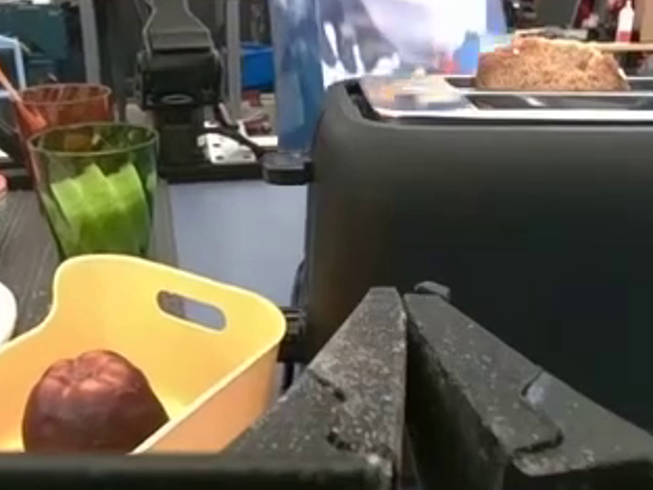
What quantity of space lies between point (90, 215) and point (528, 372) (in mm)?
420

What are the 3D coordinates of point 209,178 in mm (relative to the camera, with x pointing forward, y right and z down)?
(735, -128, -74)

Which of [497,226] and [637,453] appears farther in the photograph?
[497,226]

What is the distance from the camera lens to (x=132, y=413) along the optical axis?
0.284 meters

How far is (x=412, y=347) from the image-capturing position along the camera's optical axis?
0.282ft

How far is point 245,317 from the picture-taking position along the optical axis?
0.328m

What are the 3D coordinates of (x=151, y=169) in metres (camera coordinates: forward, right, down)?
(0.481, -0.126, -0.054)

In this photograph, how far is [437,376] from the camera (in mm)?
79

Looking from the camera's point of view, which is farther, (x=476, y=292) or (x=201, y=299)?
(x=201, y=299)

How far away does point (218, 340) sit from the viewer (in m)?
0.338

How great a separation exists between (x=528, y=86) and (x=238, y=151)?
47.8 cm

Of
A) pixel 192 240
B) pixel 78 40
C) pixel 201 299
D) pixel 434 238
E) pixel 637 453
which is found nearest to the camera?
pixel 637 453

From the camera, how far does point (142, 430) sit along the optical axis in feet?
0.944

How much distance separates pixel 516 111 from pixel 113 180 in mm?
289

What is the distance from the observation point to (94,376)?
28.1 cm

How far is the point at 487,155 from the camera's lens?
0.255 m

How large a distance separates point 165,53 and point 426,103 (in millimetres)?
478

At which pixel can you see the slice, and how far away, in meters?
[555,61], 0.338 meters
